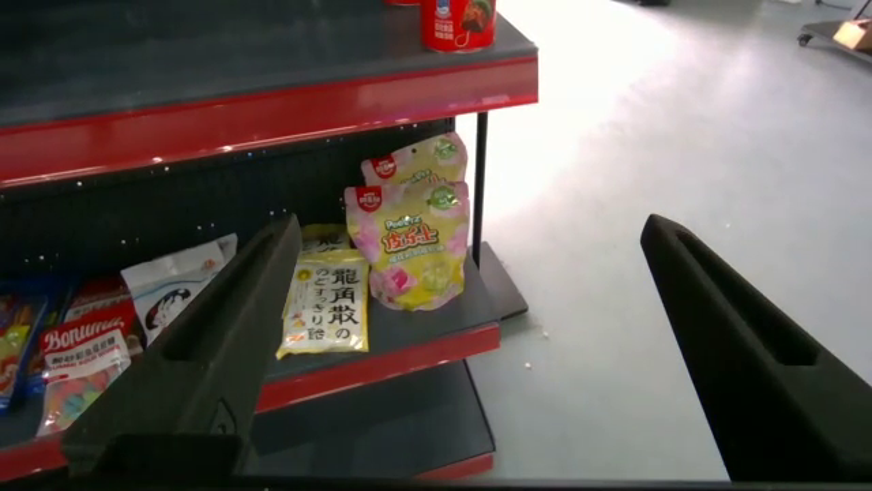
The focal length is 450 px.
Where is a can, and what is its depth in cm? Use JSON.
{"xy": [458, 21], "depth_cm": 36.2}
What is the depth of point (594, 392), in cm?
121.6
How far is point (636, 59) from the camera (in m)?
2.50
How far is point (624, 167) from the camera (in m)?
1.89
